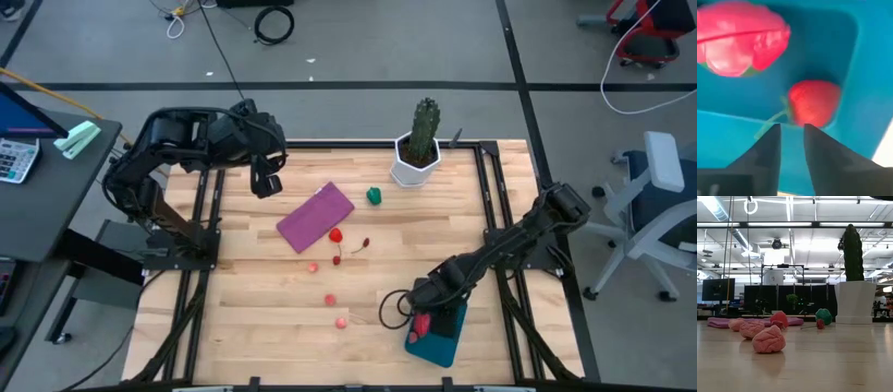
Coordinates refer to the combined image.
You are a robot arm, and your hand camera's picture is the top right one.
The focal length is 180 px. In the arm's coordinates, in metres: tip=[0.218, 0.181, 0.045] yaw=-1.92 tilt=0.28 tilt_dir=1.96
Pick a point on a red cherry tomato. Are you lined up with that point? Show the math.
Red cherry tomato: pixel (814, 102)
Spot straight below the gripper: (800, 101)
Offset right in the picture ~ 0.012 m
Offset up in the picture ~ 0.000 m
Picture right, in the arm's axes = (cos(yaw), sin(yaw)) = (cos(-1.92), sin(-1.92)) = (-0.342, -0.940)
Picture up, in the arm's axes = (-sin(yaw), cos(yaw)) = (0.940, -0.342)
Move = offset right * picture right + offset up * picture up = 0.012 * (-0.342, -0.940) + 0.000 * (0.940, -0.342) = (-0.004, -0.011) m
Target = tip + move = (0.218, 0.181) + (-0.004, -0.011) = (0.214, 0.170) m
Length of the move = sqrt((-0.004)**2 + (-0.011)**2) = 0.012 m
Lined up (within 0.02 m)? 0.012 < 0.02, so yes
